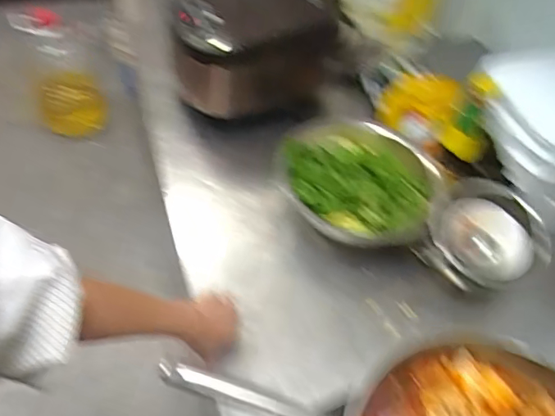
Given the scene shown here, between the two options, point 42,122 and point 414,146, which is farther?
point 42,122

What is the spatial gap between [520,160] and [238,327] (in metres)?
0.541

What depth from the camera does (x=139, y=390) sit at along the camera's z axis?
140.7 centimetres

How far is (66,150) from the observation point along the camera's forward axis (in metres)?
1.894

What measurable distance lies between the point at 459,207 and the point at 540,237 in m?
0.136

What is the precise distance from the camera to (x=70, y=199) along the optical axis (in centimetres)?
187.3

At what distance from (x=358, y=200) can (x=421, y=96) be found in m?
0.276

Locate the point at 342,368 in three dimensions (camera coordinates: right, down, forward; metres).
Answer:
(0.095, 0.236, 0.750)

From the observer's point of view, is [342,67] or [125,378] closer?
[342,67]

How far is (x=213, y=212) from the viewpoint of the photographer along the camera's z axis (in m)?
0.937

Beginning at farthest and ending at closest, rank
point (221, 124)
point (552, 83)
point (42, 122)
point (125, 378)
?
point (42, 122) → point (125, 378) → point (221, 124) → point (552, 83)

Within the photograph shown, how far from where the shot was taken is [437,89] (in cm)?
96.1

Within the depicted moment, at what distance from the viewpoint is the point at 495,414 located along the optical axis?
0.618 metres

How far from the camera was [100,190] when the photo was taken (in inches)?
73.14

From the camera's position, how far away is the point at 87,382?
1411mm

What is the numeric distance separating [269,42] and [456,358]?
0.621m

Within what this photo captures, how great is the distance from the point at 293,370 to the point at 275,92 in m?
0.548

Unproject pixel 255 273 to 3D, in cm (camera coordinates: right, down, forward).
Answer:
(-3.9, 11.4, 88.9)

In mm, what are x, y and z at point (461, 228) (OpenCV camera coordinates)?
(317, 36, 881)

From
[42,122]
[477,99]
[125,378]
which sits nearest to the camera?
[477,99]

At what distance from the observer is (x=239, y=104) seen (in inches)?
39.73

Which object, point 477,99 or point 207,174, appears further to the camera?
point 207,174

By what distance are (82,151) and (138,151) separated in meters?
0.219
